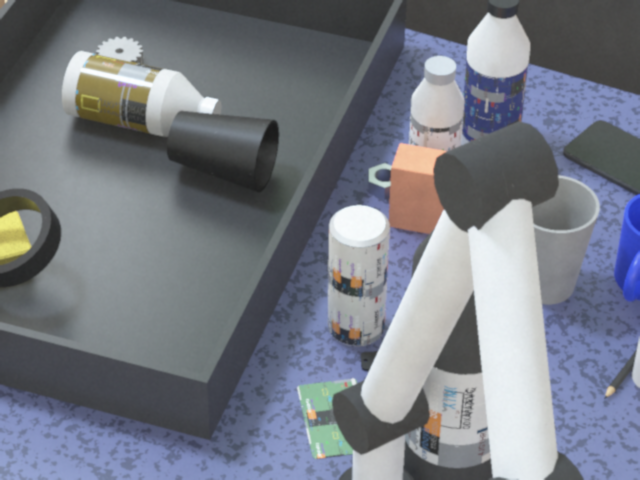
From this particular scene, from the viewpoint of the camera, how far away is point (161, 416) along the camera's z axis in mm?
1518

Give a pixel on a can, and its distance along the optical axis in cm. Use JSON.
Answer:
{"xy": [357, 275], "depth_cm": 153.3}

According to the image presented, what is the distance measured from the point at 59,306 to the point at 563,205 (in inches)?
18.99

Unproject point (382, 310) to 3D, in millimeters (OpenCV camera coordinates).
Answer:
(57, 64, 1582)

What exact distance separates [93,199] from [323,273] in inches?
9.88

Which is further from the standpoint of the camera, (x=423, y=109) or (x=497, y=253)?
(x=423, y=109)

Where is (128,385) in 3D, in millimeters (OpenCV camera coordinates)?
(-166, 126, 1504)

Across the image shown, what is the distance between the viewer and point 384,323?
160.3 cm

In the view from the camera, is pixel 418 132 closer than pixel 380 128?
Yes

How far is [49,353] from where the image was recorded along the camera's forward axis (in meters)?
1.510

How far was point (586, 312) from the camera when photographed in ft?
5.365

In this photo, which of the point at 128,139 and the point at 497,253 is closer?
the point at 497,253

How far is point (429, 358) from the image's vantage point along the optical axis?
4.099ft

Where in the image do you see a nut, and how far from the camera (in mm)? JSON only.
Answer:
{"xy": [376, 180], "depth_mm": 1743}

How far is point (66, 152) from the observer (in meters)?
1.792

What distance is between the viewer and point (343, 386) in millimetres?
1564

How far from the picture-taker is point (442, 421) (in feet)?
4.628

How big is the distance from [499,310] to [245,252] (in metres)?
0.663

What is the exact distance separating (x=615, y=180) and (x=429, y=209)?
0.685 feet
